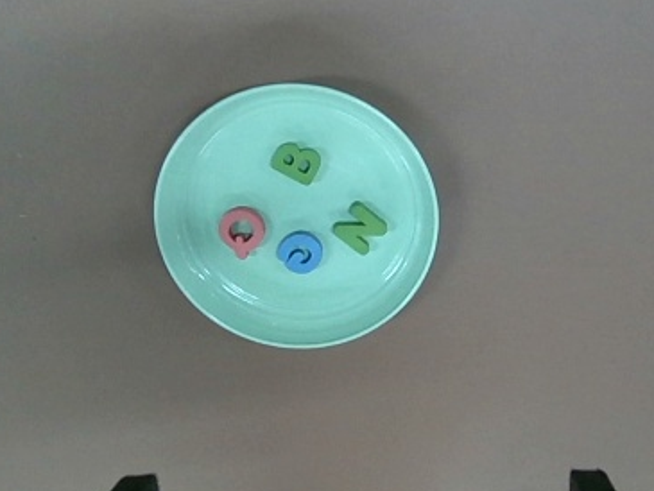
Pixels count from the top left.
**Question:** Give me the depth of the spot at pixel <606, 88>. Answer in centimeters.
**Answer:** Close to 46.6 centimeters.

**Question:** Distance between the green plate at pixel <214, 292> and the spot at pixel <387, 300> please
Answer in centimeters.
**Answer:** It comes to 12.9 centimeters.

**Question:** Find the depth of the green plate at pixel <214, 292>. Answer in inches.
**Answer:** Depth: 20.9 inches.

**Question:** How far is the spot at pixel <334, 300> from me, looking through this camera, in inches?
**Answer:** Approximately 21.1 inches.

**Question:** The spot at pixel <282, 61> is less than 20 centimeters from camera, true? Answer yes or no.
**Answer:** No.

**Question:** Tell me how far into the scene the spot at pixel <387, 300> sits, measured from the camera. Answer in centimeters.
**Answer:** I'd say 52.0 centimeters.

